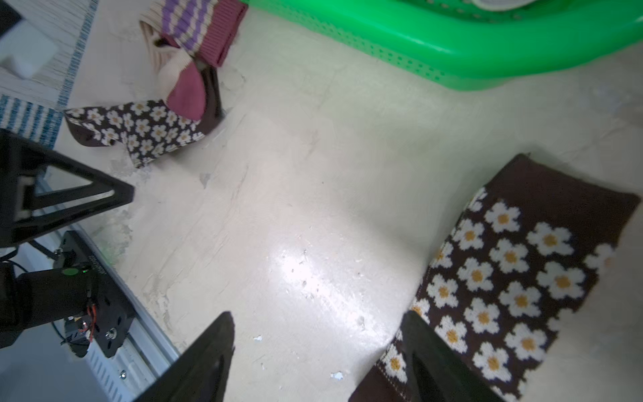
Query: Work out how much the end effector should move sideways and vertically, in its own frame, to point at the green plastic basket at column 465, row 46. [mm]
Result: Move 54 millimetres to the right and 98 millimetres up.
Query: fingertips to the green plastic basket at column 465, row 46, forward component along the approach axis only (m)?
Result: 0.036 metres forward.
